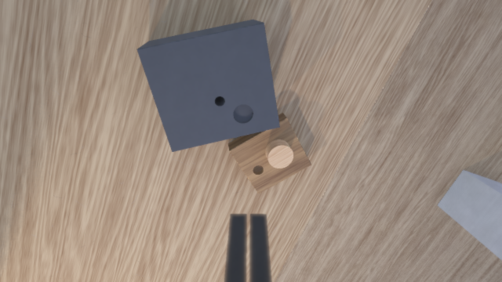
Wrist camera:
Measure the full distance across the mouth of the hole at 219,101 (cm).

0.8 cm

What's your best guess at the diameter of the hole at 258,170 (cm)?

1.1 cm

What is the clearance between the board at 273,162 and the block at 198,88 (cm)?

1.3 cm

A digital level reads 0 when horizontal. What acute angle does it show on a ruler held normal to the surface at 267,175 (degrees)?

89 degrees

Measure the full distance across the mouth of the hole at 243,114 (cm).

1.7 cm

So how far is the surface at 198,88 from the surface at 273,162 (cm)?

11.0 cm

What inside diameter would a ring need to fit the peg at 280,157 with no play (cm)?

2.6 cm

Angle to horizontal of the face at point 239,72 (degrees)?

0 degrees

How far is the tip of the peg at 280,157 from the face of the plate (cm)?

1.4 cm

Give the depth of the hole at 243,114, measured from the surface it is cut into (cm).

0.3 cm

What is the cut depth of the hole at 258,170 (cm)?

0.5 cm

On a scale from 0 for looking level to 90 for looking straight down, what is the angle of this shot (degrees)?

64 degrees

